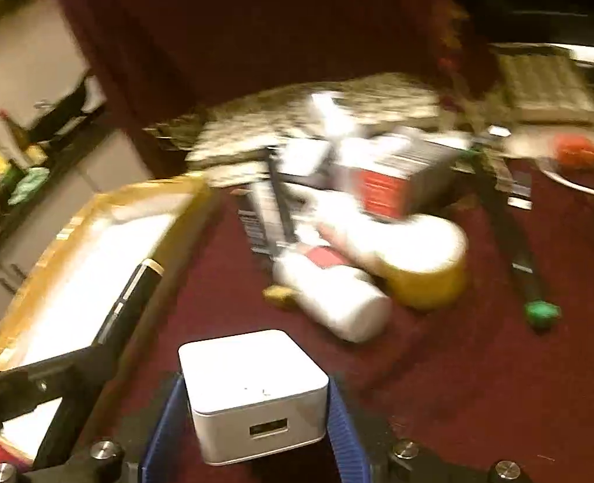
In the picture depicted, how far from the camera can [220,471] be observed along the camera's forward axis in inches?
6.05

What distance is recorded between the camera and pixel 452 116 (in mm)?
272

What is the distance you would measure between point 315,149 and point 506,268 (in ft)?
0.571

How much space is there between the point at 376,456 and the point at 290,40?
0.369 m

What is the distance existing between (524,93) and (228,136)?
0.308m

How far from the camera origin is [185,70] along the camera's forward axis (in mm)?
390

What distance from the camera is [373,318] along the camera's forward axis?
0.178 metres

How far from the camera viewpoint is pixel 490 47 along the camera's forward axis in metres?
0.230

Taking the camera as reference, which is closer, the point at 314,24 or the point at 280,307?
the point at 280,307

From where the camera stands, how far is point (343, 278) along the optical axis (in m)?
0.188

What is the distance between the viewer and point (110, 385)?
0.216 m

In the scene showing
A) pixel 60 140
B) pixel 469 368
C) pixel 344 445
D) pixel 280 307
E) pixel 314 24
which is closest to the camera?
pixel 344 445

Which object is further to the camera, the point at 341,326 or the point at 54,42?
the point at 54,42

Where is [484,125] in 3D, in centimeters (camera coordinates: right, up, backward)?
(15.4, 9.8, -25.6)

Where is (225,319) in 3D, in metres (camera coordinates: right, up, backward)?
(-0.047, -0.051, -0.230)

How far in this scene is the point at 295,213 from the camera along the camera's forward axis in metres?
0.267

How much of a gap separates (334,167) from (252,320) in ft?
0.452

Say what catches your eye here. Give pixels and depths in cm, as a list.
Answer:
- green-capped pen (527, 266): 16.4 cm
- red-labelled box (393, 179): 19.6 cm
- white USB charger cube (253, 395): 9.9 cm
